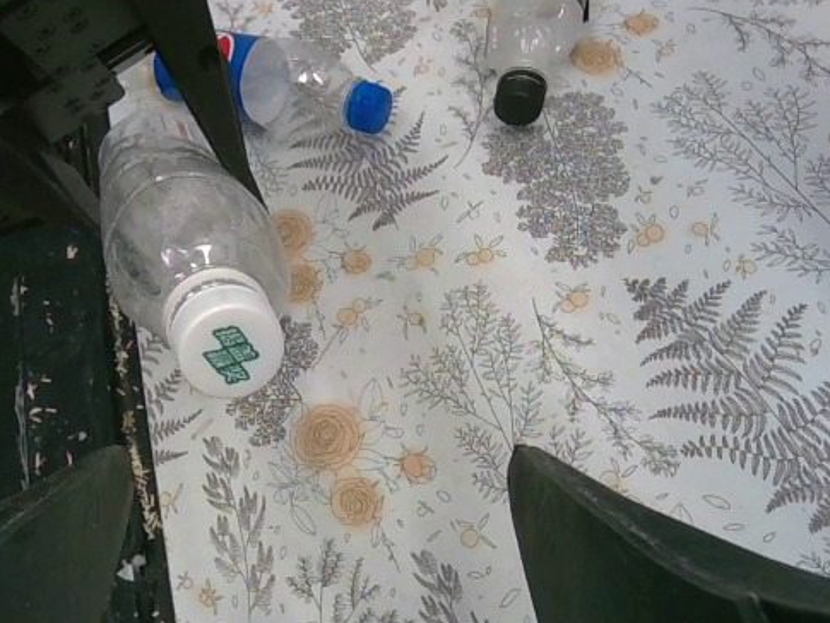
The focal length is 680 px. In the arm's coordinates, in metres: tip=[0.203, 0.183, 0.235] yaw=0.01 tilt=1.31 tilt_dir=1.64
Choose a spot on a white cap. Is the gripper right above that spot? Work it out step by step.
White cap: pixel (225, 332)
Where the gripper would land: (423, 588)
Gap right in the image ≈ -0.027 m
Gap up in the image ≈ 0.038 m
Image right, in the arm's axes = (cos(yaw), sin(yaw)) = (cos(0.01), sin(0.01)) = (1.000, 0.010)
Image up, in the arm's axes = (-sin(yaw), cos(yaw)) = (-0.010, 1.000)
Move = gap right * image right + gap up * image up = -0.027 * (1.000, 0.010) + 0.038 * (-0.010, 1.000) = (-0.027, 0.038) m
Goal = tip + move = (0.203, 0.183) + (-0.027, 0.038) = (0.176, 0.221) m
Length of the move = sqrt((-0.027)^2 + 0.038^2) = 0.047 m
Lined up (within 0.02 m)? 0.047 >= 0.02, so no
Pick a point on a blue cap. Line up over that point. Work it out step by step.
Blue cap: pixel (368, 106)
Where the gripper would land: (423, 588)
Gap right in the image ≈ -0.012 m
Gap up in the image ≈ 0.284 m
Image right, in the arm's axes = (cos(yaw), sin(yaw)) = (cos(0.01), sin(0.01)) = (1.000, 0.010)
Image up, in the arm's axes = (-sin(yaw), cos(yaw)) = (-0.010, 1.000)
Move = gap right * image right + gap up * image up = -0.012 * (1.000, 0.010) + 0.284 * (-0.010, 1.000) = (-0.015, 0.284) m
Goal = tip + move = (0.203, 0.183) + (-0.015, 0.284) = (0.188, 0.467) m
Length of the move = sqrt((-0.015)^2 + 0.284^2) = 0.284 m
Lined up before moving (within 0.02 m)? 0.284 >= 0.02, so no
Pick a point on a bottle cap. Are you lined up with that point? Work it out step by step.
Bottle cap: pixel (521, 89)
Where the gripper would land: (423, 588)
Gap right in the image ≈ 0.081 m
Gap up in the image ≈ 0.280 m
Image right, in the arm's axes = (cos(yaw), sin(yaw)) = (cos(0.01), sin(0.01)) = (1.000, 0.010)
Image up, in the arm's axes = (-sin(yaw), cos(yaw)) = (-0.010, 1.000)
Move = gap right * image right + gap up * image up = 0.081 * (1.000, 0.010) + 0.280 * (-0.010, 1.000) = (0.078, 0.281) m
Goal = tip + move = (0.203, 0.183) + (0.078, 0.281) = (0.281, 0.464) m
Length of the move = sqrt(0.078^2 + 0.281^2) = 0.292 m
Lined up (within 0.02 m)? 0.292 >= 0.02, so no
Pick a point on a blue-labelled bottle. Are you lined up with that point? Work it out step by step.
Blue-labelled bottle: pixel (293, 86)
Where the gripper would land: (423, 588)
Gap right in the image ≈ -0.066 m
Gap up in the image ≈ 0.330 m
Image right, in the arm's axes = (cos(yaw), sin(yaw)) = (cos(0.01), sin(0.01)) = (1.000, 0.010)
Image up, in the arm's axes = (-sin(yaw), cos(yaw)) = (-0.010, 1.000)
Move = gap right * image right + gap up * image up = -0.066 * (1.000, 0.010) + 0.330 * (-0.010, 1.000) = (-0.069, 0.329) m
Goal = tip + move = (0.203, 0.183) + (-0.069, 0.329) = (0.134, 0.512) m
Length of the move = sqrt((-0.069)^2 + 0.329^2) = 0.336 m
Lined up (within 0.02 m)? 0.336 >= 0.02, so no
